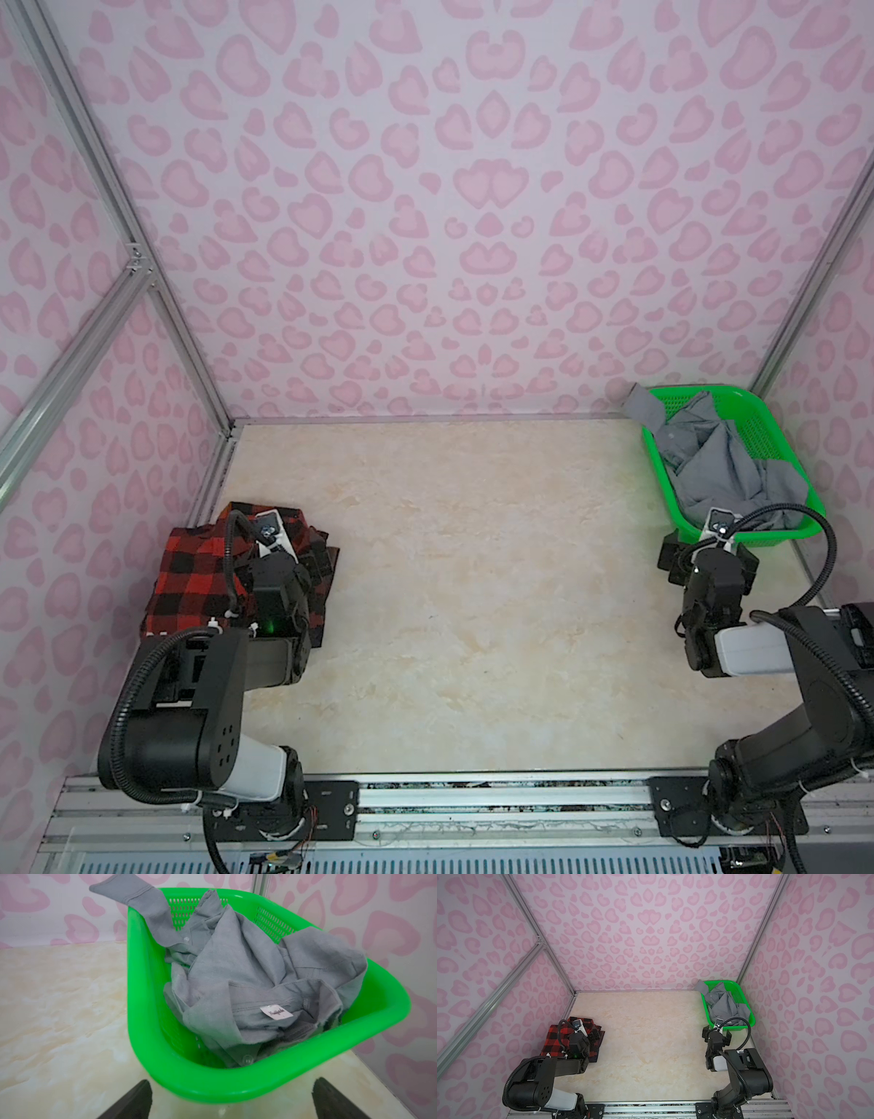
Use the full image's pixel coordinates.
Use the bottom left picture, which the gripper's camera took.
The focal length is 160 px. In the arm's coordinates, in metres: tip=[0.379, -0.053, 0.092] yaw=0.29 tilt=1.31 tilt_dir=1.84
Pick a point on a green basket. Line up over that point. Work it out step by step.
Green basket: at (387, 1011)
Spot straight below the gripper: (229, 1088)
Gap right in the picture ~ 0.148 m
Gap up in the picture ~ 0.066 m
Picture right, in the arm's axes = (cos(yaw), sin(yaw)) = (cos(0.29), sin(0.29)) = (0.958, 0.286)
Picture up, in the arm's axes = (-sin(yaw), cos(yaw)) = (-0.286, 0.958)
Move = gap right * picture right + gap up * picture up = 0.148 * (0.958, 0.286) + 0.066 * (-0.286, 0.958) = (0.123, 0.106) m
Target = tip + move = (0.379, -0.053) + (0.123, 0.106) = (0.502, 0.053) m
Distance to move = sqrt(0.123**2 + 0.106**2) = 0.162 m
Already lined up (within 0.02 m)? 0.162 >= 0.02, so no
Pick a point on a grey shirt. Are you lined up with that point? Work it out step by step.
Grey shirt: at (241, 968)
Spot straight below the gripper: (229, 1088)
Gap right in the picture ~ 0.016 m
Gap up in the picture ~ 0.142 m
Picture right, in the arm's axes = (cos(yaw), sin(yaw)) = (cos(0.29), sin(0.29)) = (0.958, 0.286)
Picture up, in the arm's axes = (-sin(yaw), cos(yaw)) = (-0.286, 0.958)
Move = gap right * picture right + gap up * picture up = 0.016 * (0.958, 0.286) + 0.142 * (-0.286, 0.958) = (-0.025, 0.141) m
Target = tip + move = (0.379, -0.053) + (-0.025, 0.141) = (0.354, 0.088) m
Distance to move = sqrt((-0.025)**2 + 0.141**2) = 0.143 m
Lined up (within 0.02 m)? 0.143 >= 0.02, so no
